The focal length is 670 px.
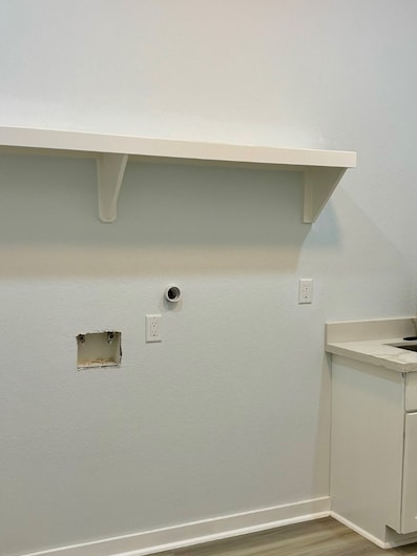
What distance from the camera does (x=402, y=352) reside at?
116 inches

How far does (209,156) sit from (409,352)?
4.12ft

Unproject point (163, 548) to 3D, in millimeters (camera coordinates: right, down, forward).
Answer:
(-190, 1134, 2786)

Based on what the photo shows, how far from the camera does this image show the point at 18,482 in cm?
253

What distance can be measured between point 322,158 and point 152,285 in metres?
0.86

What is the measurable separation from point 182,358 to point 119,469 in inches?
20.2

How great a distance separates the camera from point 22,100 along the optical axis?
246 centimetres

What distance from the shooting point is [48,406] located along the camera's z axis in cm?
257

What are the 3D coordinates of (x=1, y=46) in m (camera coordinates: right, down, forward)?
(-0.73, -0.82, 2.42)

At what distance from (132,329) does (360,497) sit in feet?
4.20

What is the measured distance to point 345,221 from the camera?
3137 mm

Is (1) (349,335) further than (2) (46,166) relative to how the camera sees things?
Yes

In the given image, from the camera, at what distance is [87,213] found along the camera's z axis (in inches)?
102

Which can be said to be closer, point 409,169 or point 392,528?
point 392,528

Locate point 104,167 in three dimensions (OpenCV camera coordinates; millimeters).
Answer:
(-391, -414, 2550)

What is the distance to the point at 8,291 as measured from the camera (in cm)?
248

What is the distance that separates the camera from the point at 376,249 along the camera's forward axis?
323 cm

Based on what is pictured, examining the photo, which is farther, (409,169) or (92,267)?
(409,169)

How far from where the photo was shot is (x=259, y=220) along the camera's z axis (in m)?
2.93

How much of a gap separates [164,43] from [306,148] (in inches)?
29.9

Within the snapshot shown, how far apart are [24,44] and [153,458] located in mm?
1675
